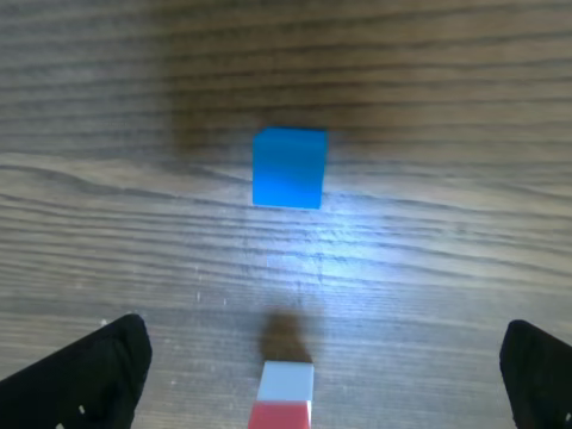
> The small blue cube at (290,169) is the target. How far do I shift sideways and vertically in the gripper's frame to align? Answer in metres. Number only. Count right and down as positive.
-0.014, -0.021
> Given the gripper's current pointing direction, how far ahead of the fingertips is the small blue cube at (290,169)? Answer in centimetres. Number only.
6.4
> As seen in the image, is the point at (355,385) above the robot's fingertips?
no
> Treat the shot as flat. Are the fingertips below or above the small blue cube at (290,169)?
below
